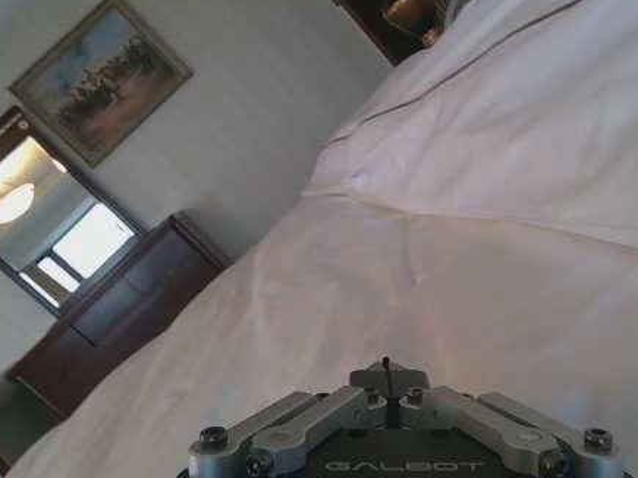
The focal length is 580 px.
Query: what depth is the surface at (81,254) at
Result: 131 in.
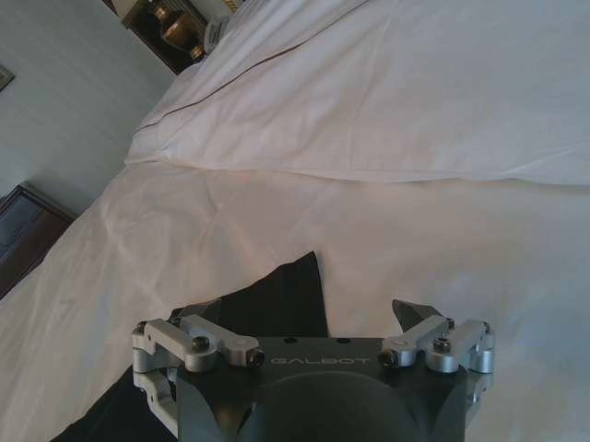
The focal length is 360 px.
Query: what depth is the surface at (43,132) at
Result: 113 in.
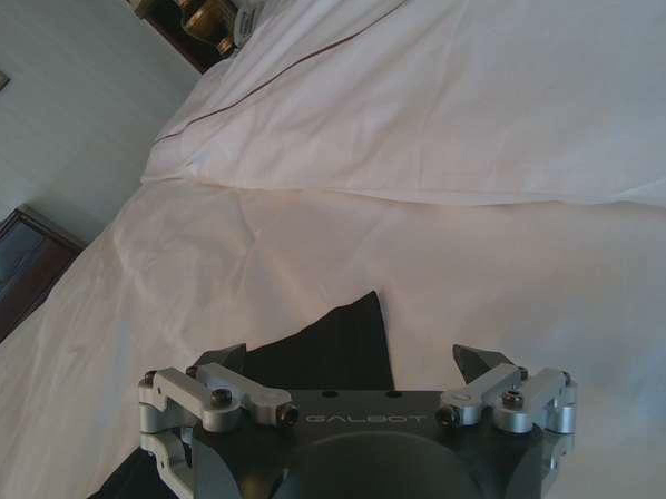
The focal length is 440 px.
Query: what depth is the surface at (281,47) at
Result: 25 in.
